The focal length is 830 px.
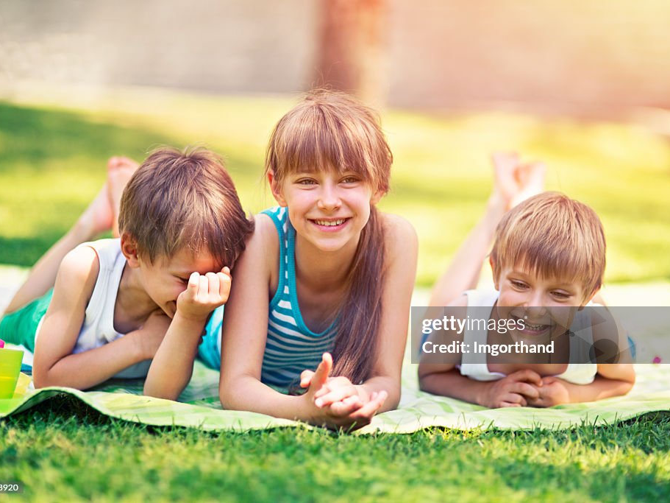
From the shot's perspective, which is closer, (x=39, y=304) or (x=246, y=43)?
(x=39, y=304)

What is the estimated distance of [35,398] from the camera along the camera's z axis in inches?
117

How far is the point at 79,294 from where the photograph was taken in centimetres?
347

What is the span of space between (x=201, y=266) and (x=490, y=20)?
49.8 feet

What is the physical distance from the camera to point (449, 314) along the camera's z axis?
13.1 feet

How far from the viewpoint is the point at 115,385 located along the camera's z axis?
372 cm

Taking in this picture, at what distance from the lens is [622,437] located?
10.2 ft

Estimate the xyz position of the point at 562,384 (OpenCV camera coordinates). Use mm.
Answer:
(1024, 596, 3747)

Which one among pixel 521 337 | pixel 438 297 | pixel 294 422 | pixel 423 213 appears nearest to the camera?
pixel 294 422

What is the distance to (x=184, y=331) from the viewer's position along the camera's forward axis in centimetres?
328

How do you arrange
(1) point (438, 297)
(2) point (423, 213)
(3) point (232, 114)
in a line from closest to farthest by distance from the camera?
1. (1) point (438, 297)
2. (2) point (423, 213)
3. (3) point (232, 114)

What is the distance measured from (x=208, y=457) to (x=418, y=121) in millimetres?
13432

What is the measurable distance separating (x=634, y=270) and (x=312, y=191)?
19.2ft

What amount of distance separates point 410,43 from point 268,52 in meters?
2.91

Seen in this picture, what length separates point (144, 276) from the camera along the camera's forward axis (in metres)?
3.36

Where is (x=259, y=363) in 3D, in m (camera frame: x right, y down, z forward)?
(-0.30, 0.45, 3.37)

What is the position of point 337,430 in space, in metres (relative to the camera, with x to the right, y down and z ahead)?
(0.01, 0.65, 3.05)

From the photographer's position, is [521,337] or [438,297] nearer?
[521,337]

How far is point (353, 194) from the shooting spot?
10.7ft

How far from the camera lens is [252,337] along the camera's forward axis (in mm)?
3343

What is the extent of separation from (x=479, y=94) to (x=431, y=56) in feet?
4.14

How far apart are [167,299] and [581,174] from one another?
10926mm

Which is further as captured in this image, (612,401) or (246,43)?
(246,43)
